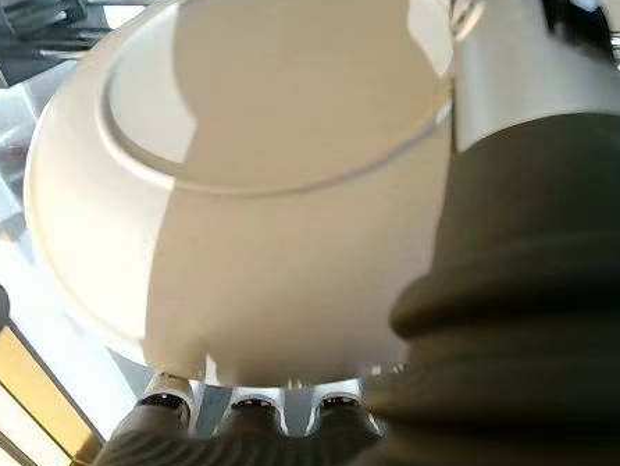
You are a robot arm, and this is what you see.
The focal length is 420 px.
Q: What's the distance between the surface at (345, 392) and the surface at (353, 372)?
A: 0.5 cm
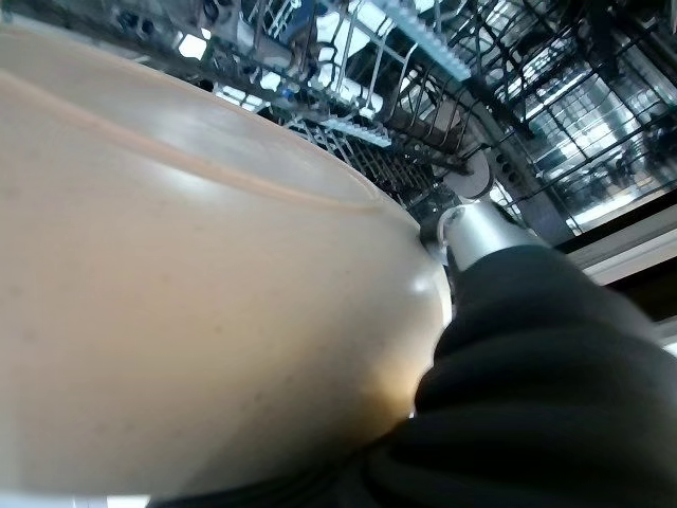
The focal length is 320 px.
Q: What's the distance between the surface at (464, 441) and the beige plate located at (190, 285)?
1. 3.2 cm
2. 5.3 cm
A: 2
